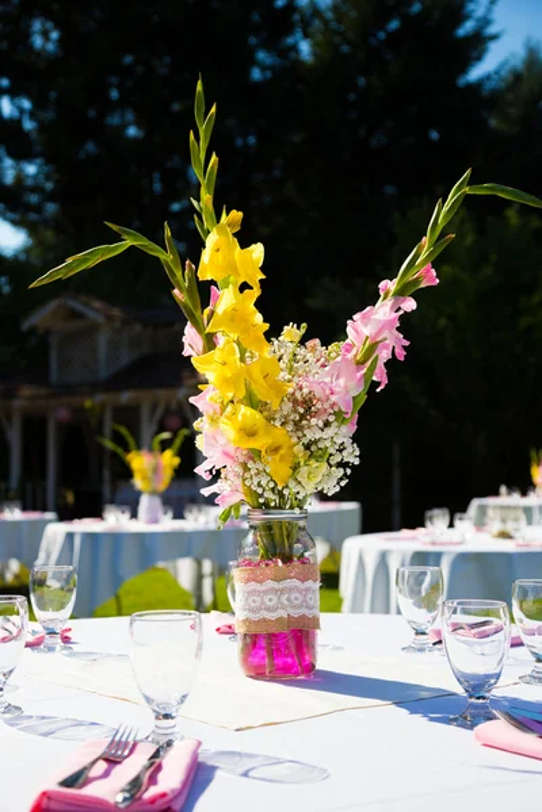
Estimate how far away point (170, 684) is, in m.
1.59
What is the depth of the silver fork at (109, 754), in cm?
147.5
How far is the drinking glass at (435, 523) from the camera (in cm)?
573.0
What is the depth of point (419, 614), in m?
2.33
